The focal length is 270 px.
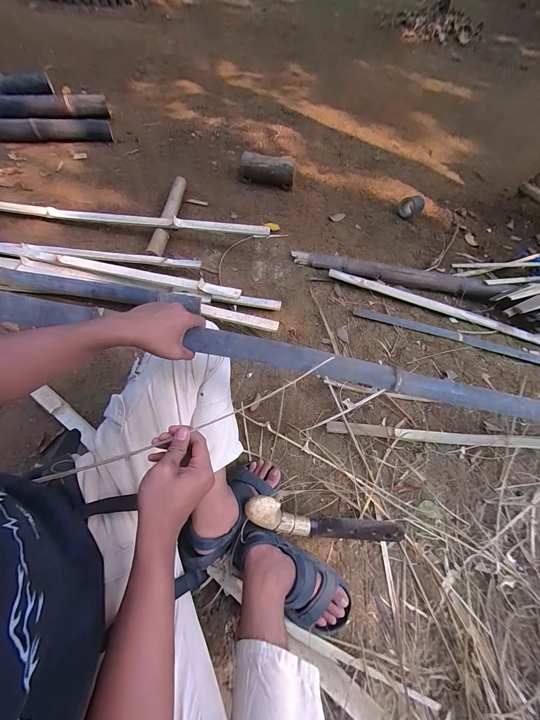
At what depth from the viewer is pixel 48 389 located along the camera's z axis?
73.7cm

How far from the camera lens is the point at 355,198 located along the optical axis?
155.0 cm

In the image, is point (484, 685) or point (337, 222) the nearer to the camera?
point (484, 685)

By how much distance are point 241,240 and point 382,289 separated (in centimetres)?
65.0

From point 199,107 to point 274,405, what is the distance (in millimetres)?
2465

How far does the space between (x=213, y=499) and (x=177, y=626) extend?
191 millimetres

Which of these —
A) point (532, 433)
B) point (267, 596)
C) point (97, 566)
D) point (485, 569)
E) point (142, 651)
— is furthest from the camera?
point (532, 433)

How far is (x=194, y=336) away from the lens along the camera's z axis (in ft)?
1.430

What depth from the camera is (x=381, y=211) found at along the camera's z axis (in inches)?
58.27

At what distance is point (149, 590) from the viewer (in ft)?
0.897

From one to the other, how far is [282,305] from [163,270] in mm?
484

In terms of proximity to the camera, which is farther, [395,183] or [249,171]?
[395,183]

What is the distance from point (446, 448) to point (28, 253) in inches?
60.68

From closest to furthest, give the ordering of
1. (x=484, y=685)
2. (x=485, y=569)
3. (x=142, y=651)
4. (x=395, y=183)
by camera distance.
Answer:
1. (x=142, y=651)
2. (x=484, y=685)
3. (x=485, y=569)
4. (x=395, y=183)

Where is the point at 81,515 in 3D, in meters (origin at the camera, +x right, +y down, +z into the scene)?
(-0.236, 0.195, 0.340)

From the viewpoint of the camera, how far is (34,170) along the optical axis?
4.593ft

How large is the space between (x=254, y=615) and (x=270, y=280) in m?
1.000

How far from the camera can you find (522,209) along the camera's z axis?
1.612 metres

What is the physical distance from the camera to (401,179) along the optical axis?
1679mm

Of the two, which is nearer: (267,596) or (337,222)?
(267,596)

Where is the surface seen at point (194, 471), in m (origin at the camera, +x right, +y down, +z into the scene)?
(-0.090, 0.132, 0.321)

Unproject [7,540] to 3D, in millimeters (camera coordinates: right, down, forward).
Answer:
(-205, 140, 211)

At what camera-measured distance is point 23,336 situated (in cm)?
32.8
